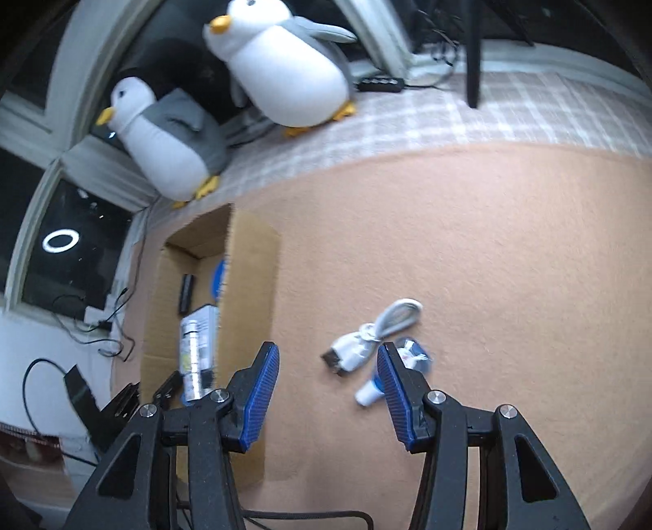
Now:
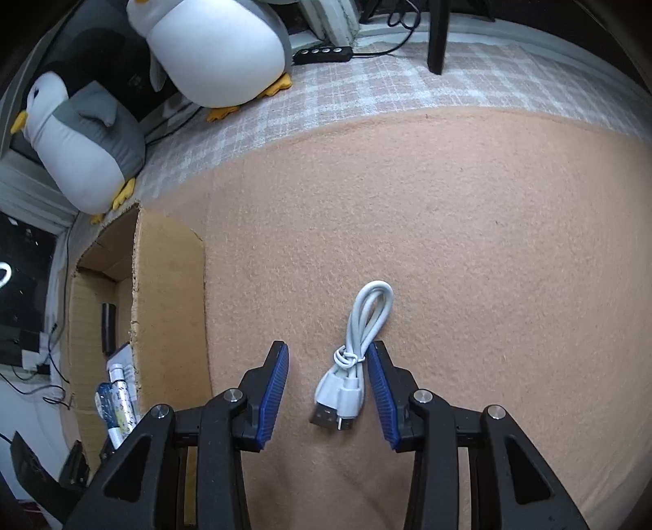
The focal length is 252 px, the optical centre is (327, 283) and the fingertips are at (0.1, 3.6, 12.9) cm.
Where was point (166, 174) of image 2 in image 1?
[248, 177]
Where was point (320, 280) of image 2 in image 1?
[361, 274]
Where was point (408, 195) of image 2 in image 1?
[431, 217]
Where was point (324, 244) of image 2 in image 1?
[367, 248]
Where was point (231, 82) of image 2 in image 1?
[303, 107]
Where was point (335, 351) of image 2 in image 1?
[363, 324]
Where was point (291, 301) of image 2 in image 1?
[338, 287]
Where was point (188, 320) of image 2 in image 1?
[260, 293]
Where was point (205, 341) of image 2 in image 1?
[270, 309]
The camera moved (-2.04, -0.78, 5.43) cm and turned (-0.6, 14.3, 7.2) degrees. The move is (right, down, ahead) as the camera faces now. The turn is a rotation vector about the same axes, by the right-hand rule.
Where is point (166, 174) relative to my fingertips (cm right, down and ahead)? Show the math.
Match in image 1: (248, 177)
Lens distortion: too large to triangulate
Depth by eye: about 22.9 cm
Right of the camera: about -18.7 cm
Down from the camera: about -12.6 cm
Offset = (right, down, depth) - fingertips = (-18.7, -12.6, 22.9) - (0.1, 3.6, 12.9) = (-18.8, -16.2, 10.0) cm
Between the fingers? no
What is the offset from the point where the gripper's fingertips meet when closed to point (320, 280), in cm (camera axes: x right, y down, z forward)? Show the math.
Match in image 1: (361, 274)
Lens distortion: small
With the camera's turn undone = (361, 274) rotated by (0.6, -14.3, -7.2) degrees = (296, 271)
Parallax in x = 296 - 320 = -24 px
Pixels from centre = 296 - 327 = -31 px
Depth = (focal length * move right - pixels from centre * move ahead) / parallax = (252 * (-2.04) - (-31) * 5.43) / (-24) = (-514.08 - (-168.33)) / (-24) = -345.75 / (-24) = 14.4 cm
Right of the camera = (x - centre x) * depth / focal length = (320 - 327) * 14.4 / 252 = -0.4 cm
Down from the camera = (y - centre y) * depth / focal length = (280 - 283) * 14.4 / 252 = -0.2 cm
Offset = (right, down, depth) - fingertips = (-0.4, -0.2, 14.4) - (0.1, 3.6, 12.9) = (-0.5, -3.8, 1.5) cm
Between the fingers? no
